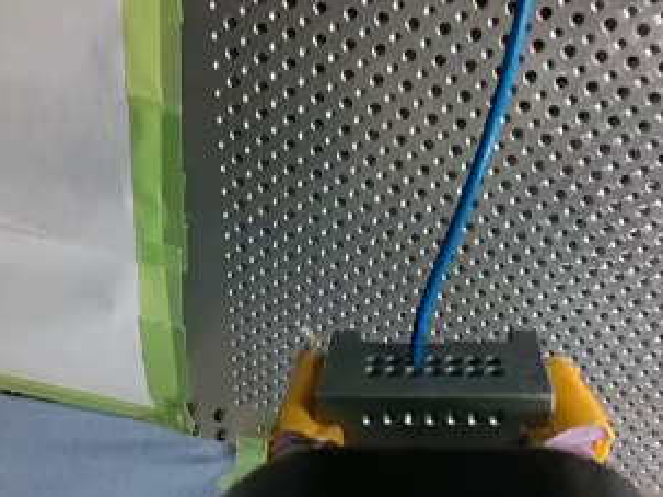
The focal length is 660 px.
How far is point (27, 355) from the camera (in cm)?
67.1
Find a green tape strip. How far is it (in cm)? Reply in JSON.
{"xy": [156, 169], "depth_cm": 51.2}
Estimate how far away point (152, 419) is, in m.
0.706
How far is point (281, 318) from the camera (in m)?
0.585
